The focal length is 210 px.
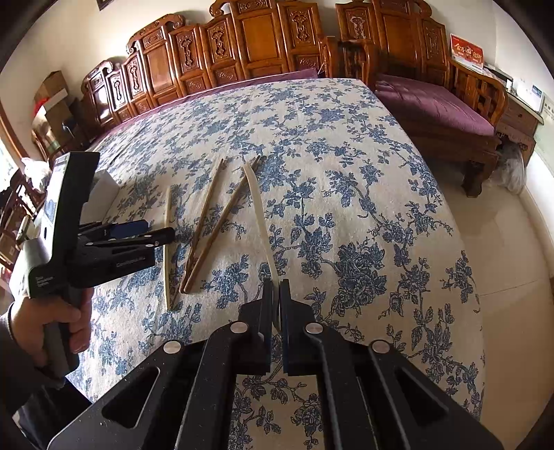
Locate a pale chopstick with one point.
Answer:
(258, 215)

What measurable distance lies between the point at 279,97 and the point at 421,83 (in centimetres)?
95.3

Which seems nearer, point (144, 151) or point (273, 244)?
point (273, 244)

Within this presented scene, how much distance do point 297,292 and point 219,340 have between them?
115 mm

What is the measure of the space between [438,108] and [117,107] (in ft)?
6.79

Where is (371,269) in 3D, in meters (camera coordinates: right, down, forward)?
(0.085, 0.032, 0.175)

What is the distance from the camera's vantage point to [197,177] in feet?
0.98

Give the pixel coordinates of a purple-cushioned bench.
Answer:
(440, 107)

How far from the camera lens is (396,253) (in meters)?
0.18

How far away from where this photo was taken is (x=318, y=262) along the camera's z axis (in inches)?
7.45

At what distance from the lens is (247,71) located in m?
0.98

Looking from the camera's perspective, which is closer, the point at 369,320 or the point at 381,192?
the point at 369,320

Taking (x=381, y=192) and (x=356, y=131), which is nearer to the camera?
(x=381, y=192)

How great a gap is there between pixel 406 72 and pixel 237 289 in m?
1.39

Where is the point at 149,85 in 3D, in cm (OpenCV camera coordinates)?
(-89.5, -105.1, 104.0)

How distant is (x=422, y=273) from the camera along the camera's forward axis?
0.16 m

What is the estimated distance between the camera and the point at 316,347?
0.07m

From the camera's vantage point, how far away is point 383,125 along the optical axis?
30.7 cm

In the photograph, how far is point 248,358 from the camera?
0.222ft
